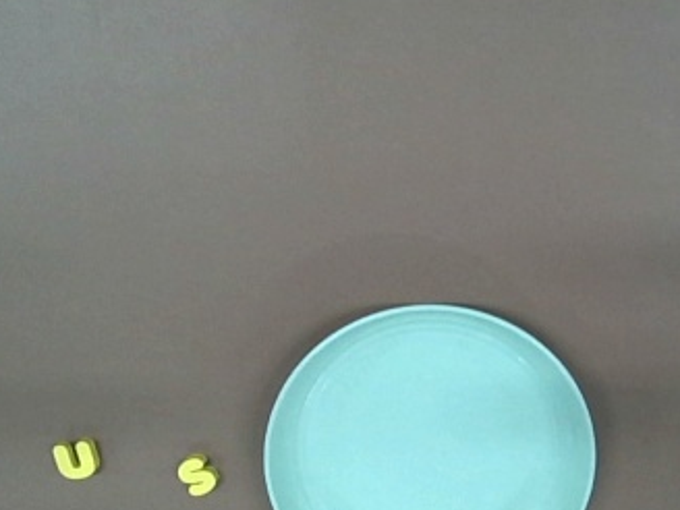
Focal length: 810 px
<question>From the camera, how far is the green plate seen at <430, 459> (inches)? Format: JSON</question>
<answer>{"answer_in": 19.2}</answer>
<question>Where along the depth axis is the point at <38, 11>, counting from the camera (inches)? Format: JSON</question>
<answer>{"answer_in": 18.3}</answer>
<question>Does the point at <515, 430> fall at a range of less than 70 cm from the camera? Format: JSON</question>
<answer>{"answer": true}</answer>
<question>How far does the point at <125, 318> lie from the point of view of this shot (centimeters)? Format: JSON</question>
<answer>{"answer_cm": 49.4}</answer>
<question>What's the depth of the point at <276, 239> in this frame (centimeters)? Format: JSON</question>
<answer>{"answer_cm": 47.4}</answer>
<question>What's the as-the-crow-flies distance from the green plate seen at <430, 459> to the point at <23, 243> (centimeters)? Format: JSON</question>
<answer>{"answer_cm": 27.2}</answer>
